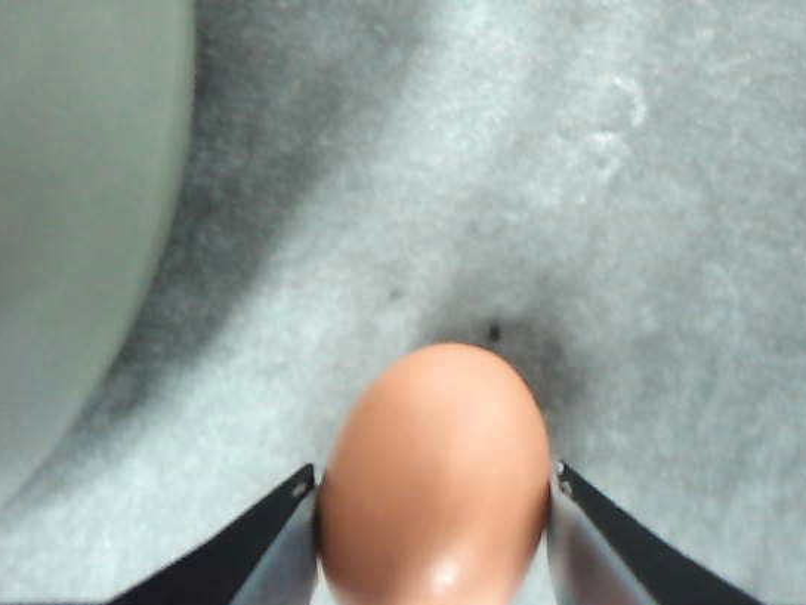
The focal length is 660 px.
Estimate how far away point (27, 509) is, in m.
0.163
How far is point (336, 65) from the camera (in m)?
0.154
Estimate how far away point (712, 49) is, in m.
0.144
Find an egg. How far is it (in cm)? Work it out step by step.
Pixel: (432, 503)
Endpoints: (328, 462), (537, 539)
Size in pixels = sqrt((537 - 328)^2 + (539 - 462)^2) = 223 px
Physical size: about 3.9 cm
Distance = focal length * physical size / size in pixels = 660 * 3.9 / 223 = 11.5 cm
